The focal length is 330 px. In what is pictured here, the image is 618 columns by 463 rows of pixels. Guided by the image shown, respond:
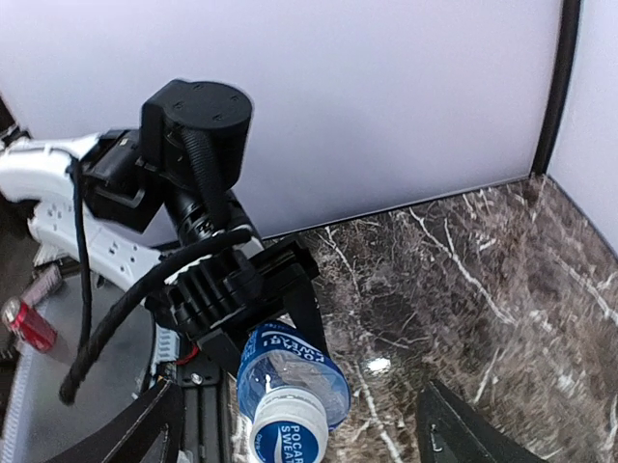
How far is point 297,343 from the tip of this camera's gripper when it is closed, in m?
0.083

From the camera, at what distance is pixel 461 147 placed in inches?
22.68

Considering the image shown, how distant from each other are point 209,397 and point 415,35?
614 millimetres

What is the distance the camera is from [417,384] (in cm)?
38.1

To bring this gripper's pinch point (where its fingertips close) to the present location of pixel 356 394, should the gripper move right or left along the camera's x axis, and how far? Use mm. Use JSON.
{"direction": "right", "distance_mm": 73}

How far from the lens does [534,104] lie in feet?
1.721

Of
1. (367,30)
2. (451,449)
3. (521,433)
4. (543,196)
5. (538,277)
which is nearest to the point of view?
(451,449)

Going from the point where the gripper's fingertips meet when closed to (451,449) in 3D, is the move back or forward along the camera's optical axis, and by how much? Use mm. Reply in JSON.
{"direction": "back", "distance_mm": 37}

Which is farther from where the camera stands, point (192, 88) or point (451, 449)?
point (192, 88)

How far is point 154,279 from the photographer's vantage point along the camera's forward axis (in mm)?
118

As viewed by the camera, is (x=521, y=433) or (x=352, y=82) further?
(x=352, y=82)

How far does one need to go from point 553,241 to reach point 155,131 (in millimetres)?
621

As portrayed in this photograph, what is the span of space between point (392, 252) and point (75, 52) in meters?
0.590

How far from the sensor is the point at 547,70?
47.4 cm

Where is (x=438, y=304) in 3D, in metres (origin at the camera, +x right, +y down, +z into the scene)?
(0.205, 0.106, 0.453)

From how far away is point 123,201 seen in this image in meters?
0.232

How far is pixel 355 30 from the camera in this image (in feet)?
1.343

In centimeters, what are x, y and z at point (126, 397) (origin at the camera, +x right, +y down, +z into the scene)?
(-27.3, 26.0, 42.6)

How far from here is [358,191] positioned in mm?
614

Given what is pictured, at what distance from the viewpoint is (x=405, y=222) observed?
575 millimetres

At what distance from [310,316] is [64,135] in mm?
511

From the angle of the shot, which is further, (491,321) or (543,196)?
(543,196)

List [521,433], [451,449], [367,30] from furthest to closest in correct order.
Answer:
1. [367,30]
2. [521,433]
3. [451,449]

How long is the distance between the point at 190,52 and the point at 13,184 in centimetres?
28.9

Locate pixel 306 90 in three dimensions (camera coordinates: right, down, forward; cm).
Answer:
(1.0, -21.4, 46.7)

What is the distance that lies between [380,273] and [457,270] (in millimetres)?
125

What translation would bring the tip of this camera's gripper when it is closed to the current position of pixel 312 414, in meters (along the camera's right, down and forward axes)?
(0.004, 0.018, 0.021)
